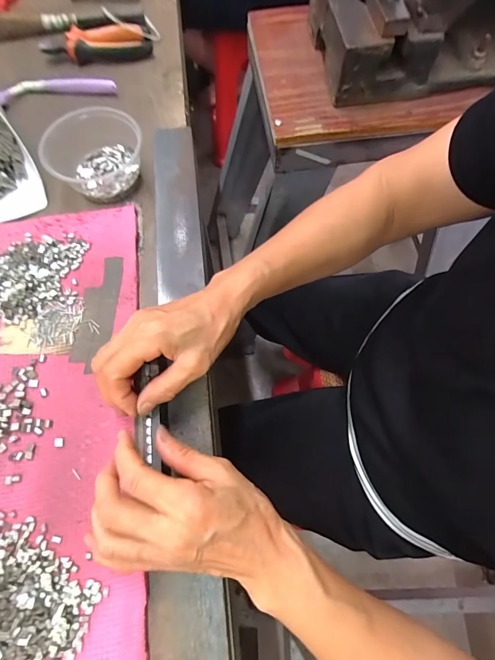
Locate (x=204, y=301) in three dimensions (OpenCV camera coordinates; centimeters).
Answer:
(-3.4, -2.3, 28.1)

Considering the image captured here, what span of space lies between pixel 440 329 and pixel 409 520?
223 mm

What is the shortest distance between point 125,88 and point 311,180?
0.983 feet

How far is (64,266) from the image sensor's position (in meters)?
0.363

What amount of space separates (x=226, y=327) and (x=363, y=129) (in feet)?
1.319

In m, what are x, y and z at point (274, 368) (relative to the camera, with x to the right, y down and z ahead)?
(0.081, 0.119, 1.071)

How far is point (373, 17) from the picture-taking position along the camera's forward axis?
1.485ft

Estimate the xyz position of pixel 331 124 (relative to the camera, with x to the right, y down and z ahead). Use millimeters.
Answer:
(120, -292, 496)

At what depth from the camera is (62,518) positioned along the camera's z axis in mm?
283

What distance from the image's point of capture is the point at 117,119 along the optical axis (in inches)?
15.53

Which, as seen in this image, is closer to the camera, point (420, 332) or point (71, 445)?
point (71, 445)

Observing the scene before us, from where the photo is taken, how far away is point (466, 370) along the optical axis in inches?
10.22

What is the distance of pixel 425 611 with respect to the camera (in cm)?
70.5

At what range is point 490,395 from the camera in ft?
0.768

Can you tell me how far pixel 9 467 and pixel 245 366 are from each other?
809 millimetres

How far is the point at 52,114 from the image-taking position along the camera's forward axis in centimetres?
49.5

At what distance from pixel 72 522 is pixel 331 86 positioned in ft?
2.006

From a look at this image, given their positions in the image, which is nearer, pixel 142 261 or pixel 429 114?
pixel 142 261

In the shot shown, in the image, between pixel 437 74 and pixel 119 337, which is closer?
pixel 119 337

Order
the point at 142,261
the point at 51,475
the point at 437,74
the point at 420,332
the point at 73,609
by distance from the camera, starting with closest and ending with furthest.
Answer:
the point at 73,609 < the point at 51,475 < the point at 420,332 < the point at 142,261 < the point at 437,74

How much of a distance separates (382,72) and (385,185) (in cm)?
26.9

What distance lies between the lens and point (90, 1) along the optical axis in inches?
21.85

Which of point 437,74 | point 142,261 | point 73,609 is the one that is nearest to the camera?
point 73,609
